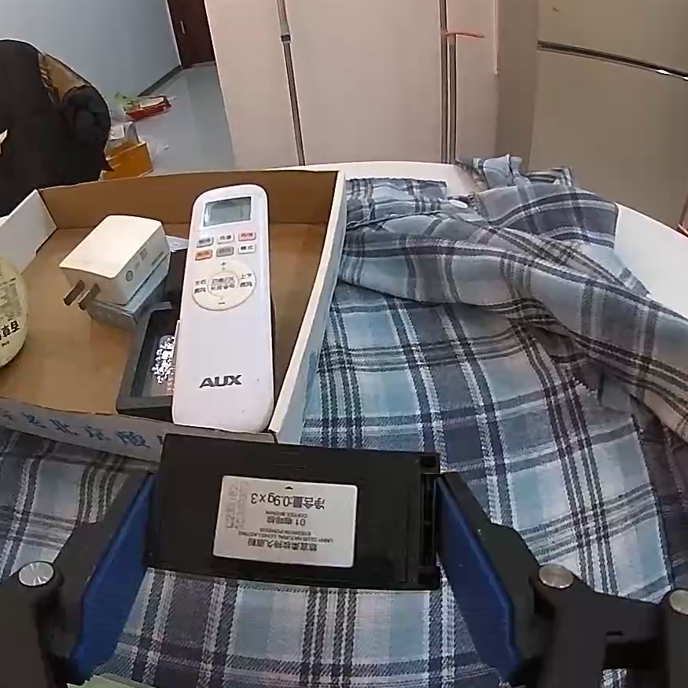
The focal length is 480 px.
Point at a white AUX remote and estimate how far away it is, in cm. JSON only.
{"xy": [224, 358], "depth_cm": 19.2}
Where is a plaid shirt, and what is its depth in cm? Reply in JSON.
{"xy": [491, 333], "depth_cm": 23.1}
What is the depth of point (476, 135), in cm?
143.5
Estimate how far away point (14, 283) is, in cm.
24.6
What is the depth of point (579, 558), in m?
0.15
